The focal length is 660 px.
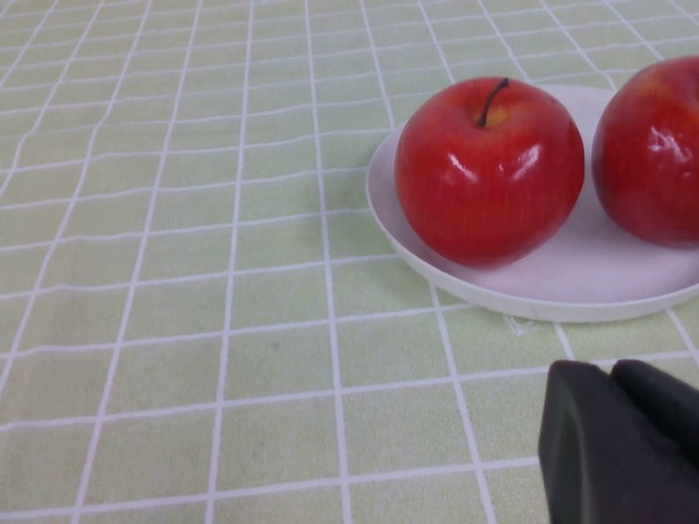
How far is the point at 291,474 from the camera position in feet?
0.798

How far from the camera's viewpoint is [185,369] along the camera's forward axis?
0.286 m

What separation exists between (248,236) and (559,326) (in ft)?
0.536

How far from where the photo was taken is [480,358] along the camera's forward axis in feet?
0.899

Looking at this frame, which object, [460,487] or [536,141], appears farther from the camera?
[536,141]

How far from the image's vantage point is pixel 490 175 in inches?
10.32

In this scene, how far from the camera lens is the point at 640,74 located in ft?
0.954

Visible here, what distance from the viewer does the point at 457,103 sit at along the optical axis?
0.927ft

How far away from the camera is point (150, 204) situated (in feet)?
1.249

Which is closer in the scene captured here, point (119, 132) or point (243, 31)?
point (119, 132)

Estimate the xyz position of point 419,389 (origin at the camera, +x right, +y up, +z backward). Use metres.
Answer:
(0.030, -0.048, -0.266)

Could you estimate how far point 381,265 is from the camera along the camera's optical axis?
0.323 m

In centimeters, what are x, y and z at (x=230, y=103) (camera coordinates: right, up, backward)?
(-8.0, 11.8, -46.3)

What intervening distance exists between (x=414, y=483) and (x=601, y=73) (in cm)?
32.4

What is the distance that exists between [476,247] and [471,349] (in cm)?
4.4

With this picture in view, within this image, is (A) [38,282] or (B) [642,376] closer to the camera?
(B) [642,376]

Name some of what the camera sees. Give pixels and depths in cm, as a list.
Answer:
- white plate (568, 286): 29.8 cm

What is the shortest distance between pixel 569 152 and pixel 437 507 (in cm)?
14.9
